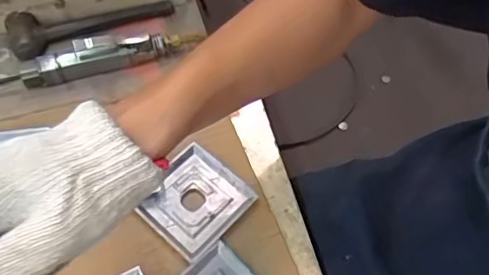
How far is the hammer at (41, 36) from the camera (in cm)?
62.7
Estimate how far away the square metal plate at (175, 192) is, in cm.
50.1
